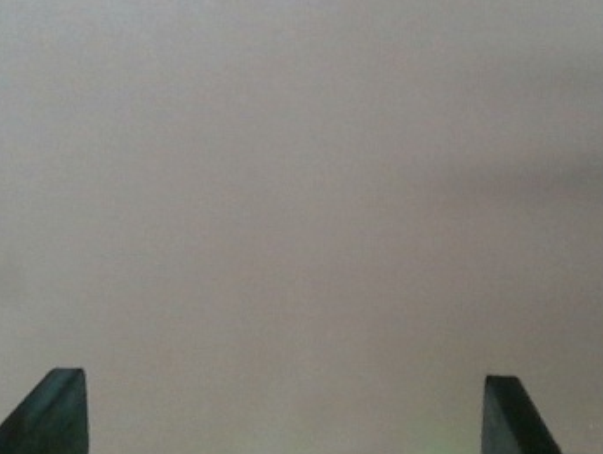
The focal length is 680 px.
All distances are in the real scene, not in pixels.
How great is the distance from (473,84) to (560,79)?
0.080 meters

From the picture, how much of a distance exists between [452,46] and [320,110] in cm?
13.5

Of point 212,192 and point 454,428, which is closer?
point 212,192

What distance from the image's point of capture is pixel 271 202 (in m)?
0.664

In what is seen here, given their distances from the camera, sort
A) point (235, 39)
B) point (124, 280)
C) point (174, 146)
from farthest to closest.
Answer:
1. point (124, 280)
2. point (174, 146)
3. point (235, 39)

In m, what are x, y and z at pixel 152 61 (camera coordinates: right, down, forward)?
(-0.140, -0.156, 0.627)

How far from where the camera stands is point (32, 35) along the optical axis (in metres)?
0.628

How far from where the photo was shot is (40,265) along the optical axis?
709mm

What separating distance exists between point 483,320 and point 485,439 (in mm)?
560

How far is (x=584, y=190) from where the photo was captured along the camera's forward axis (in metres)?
0.633

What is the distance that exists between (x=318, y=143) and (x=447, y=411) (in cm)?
31.8

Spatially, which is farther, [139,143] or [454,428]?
[454,428]

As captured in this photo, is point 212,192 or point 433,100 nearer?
point 433,100

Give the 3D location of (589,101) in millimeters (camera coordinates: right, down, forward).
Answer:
(267, -116, 604)

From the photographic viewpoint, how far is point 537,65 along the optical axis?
0.597 m

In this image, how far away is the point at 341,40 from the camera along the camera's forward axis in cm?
60.5

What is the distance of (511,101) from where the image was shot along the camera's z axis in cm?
61.0

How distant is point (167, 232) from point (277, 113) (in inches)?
6.50

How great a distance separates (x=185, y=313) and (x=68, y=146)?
0.674 ft

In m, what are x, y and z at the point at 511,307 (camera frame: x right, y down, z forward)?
(0.212, 0.079, 0.680)

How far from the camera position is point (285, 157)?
2.122ft

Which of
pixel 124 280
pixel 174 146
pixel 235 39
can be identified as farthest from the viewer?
pixel 124 280

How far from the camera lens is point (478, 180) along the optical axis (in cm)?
63.8
